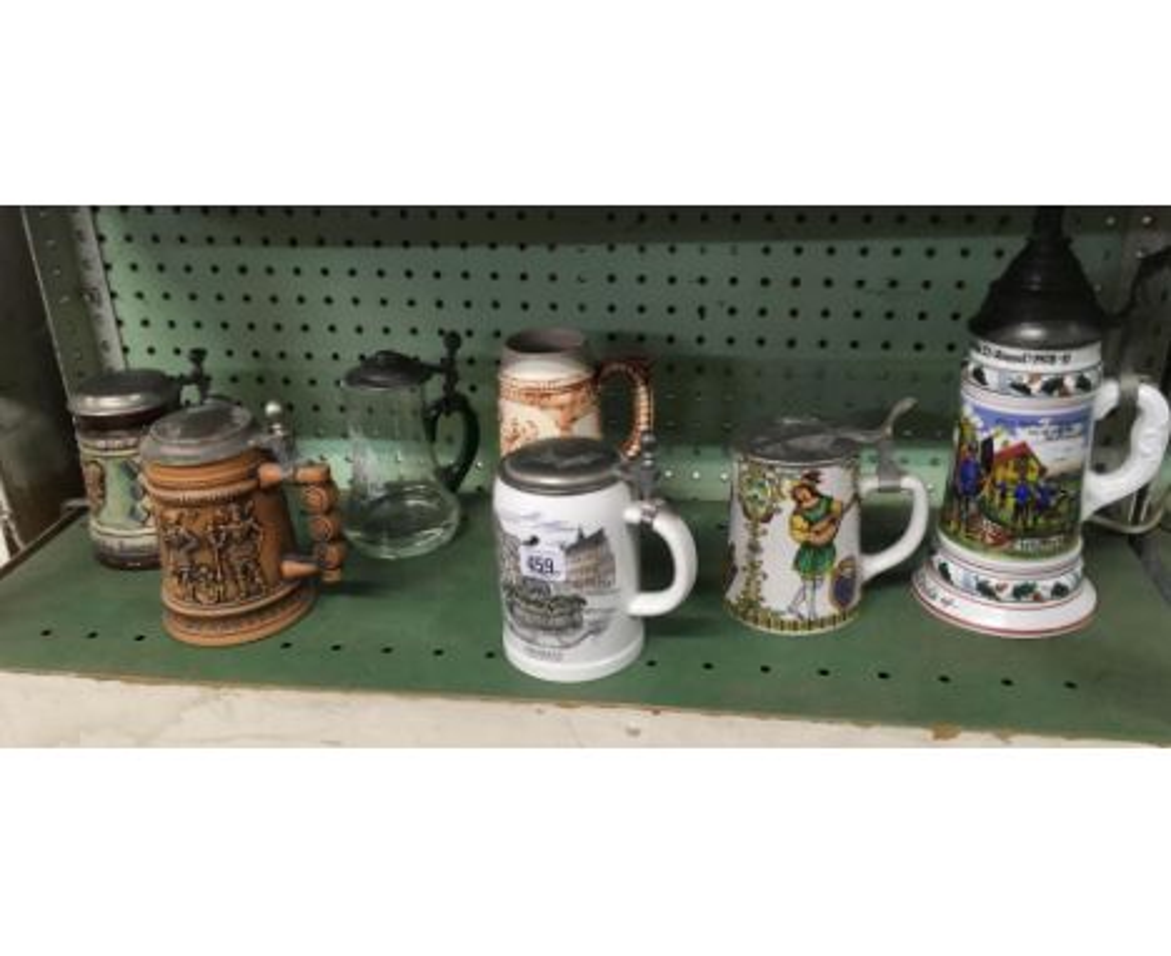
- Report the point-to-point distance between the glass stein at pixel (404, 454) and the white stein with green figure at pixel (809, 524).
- Around 34.6 centimetres, point to point.
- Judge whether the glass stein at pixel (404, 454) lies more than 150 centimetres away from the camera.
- No.
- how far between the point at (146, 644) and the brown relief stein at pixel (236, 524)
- approx 11.3 centimetres
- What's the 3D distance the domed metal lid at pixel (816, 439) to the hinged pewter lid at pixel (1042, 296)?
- Around 16.9 centimetres.
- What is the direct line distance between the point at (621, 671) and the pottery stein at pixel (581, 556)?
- I get 8.9 centimetres.
